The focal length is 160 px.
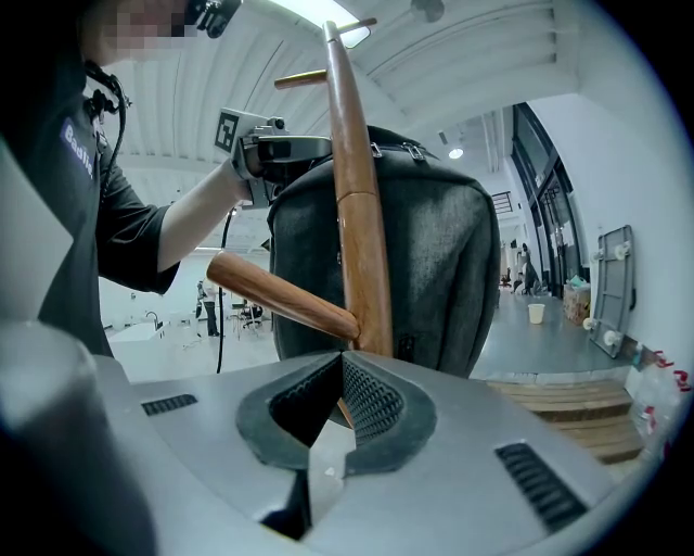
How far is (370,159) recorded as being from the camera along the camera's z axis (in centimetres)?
11.8

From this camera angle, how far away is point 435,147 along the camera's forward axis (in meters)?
3.91

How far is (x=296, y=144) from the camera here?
0.16 meters

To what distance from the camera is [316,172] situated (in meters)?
0.15

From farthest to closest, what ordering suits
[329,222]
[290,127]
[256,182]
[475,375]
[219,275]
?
[290,127] > [475,375] > [256,182] > [329,222] > [219,275]

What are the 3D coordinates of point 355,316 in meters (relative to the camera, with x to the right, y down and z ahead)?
(0.005, 0.029, 0.111)

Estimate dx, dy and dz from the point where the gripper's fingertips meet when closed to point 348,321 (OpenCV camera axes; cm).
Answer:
(0.8, -2.0, 0.5)

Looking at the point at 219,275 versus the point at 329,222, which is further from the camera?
the point at 329,222

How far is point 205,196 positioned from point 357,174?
0.868ft

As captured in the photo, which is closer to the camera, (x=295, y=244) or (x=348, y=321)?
(x=348, y=321)

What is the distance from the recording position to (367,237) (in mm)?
108

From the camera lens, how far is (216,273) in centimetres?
7.6

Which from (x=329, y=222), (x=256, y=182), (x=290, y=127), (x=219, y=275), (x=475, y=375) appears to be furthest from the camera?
(x=290, y=127)

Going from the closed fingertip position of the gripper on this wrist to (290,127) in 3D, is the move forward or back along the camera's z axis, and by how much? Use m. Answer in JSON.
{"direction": "forward", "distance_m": 1.309}

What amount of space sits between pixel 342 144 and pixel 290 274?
13.4cm

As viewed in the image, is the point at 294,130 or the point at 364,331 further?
the point at 294,130

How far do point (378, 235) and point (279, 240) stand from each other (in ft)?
0.38

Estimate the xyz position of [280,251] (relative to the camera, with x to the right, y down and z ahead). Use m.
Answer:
(-0.074, -0.025, 0.171)

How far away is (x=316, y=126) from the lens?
1.46m

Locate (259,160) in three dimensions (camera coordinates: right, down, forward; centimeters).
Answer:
(-12.0, -15.7, 18.3)

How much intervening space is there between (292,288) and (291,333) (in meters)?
0.11

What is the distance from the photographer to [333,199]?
0.16 metres

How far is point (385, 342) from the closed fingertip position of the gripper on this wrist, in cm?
3.7

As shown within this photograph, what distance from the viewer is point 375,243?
0.11 metres

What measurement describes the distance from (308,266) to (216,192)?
0.22 meters

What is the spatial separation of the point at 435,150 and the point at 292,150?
6.09 m

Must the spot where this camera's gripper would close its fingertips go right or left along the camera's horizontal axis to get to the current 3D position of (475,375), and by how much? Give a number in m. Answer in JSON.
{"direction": "right", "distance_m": 1.129}
